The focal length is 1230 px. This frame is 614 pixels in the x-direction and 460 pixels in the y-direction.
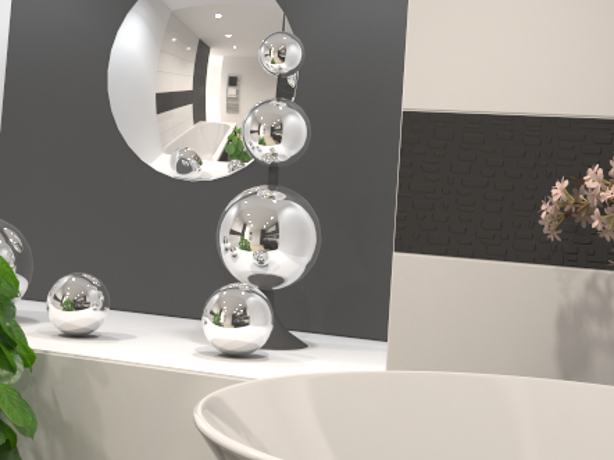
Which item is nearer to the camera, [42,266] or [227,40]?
[227,40]

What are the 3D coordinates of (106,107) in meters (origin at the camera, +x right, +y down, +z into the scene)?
(-0.60, -0.36, 3.64)

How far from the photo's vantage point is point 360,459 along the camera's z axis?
1.17 meters

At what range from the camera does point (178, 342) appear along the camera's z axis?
119 inches

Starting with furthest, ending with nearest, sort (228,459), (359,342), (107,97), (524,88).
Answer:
(107,97) > (359,342) > (524,88) > (228,459)

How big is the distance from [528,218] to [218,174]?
1353 mm

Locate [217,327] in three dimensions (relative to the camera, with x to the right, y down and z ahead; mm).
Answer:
(-198, 213, 2774)

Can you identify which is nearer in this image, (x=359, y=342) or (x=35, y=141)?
(x=359, y=342)

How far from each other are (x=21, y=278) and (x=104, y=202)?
1.72 feet

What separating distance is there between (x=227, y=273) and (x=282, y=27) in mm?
768

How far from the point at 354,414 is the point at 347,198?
7.06ft

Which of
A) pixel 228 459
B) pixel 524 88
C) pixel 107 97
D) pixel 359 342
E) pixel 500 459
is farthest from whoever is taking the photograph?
pixel 107 97

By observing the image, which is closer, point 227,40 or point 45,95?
point 227,40

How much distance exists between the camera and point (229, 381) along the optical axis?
2.57 meters

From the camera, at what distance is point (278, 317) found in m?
3.42

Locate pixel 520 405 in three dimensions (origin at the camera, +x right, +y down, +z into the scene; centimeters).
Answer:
(21, 17, 126)

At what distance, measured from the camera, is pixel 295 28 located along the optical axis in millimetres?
3399

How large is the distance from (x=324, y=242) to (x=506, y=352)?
3.61 feet

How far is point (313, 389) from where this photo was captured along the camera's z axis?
3.92 ft

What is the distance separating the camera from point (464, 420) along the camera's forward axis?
1.25 metres

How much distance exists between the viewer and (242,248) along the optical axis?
2984 mm

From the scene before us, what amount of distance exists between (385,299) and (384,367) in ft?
1.62

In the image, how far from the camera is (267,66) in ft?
10.00
